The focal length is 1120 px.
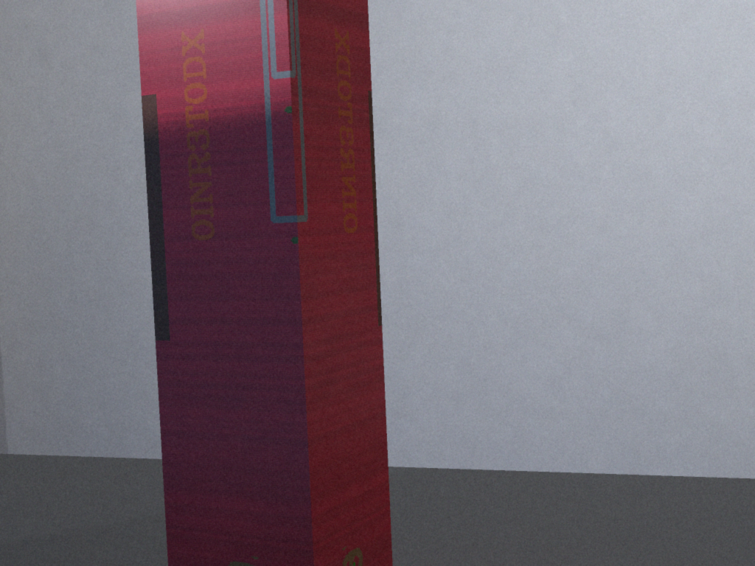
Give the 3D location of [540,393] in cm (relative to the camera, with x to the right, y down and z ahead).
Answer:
(38.1, 26.0, 262.7)

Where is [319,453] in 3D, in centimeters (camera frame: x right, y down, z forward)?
(-1.4, 4.1, 27.0)

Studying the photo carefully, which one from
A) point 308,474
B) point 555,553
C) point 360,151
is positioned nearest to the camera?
point 308,474

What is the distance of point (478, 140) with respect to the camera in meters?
2.641

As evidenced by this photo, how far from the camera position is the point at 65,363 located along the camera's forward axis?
3194mm

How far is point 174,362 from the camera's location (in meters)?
0.283

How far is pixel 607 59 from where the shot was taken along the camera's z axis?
250.4cm

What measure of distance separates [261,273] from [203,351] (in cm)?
2.7

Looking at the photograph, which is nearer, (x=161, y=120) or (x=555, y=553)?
(x=161, y=120)

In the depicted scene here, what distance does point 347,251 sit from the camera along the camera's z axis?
282 mm

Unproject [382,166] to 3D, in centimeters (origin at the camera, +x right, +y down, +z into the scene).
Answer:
(1.2, -28.6, 274.7)

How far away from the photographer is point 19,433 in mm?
3283

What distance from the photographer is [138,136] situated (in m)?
3.033

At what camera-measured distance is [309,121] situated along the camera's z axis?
0.267 metres

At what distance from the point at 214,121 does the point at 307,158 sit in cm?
2.5

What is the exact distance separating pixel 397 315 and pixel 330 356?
2487 millimetres

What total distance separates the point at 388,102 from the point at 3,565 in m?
2.390

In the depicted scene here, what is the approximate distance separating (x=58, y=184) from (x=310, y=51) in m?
3.028

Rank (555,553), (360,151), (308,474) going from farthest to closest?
(555,553) → (360,151) → (308,474)

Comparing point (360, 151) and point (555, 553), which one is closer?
point (360, 151)

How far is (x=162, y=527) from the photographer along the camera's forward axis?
1.466 ft

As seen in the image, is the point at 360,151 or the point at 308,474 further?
the point at 360,151

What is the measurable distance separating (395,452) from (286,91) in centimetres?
257.4
